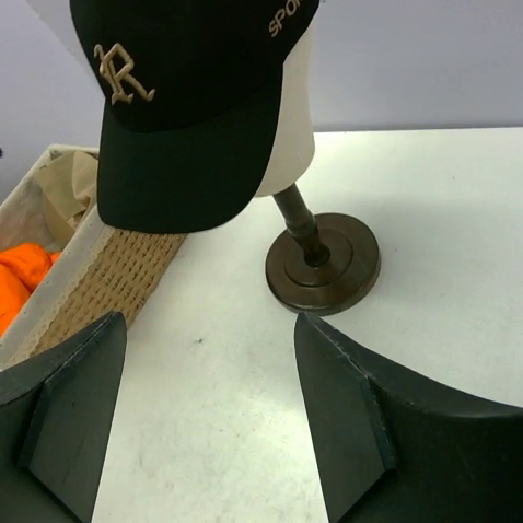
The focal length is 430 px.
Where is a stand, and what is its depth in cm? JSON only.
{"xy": [323, 263], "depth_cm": 55.7}
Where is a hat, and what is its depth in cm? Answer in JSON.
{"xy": [188, 68], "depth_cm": 27.5}
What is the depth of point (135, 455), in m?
0.563
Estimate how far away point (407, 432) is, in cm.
6.2
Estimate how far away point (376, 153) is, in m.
0.650
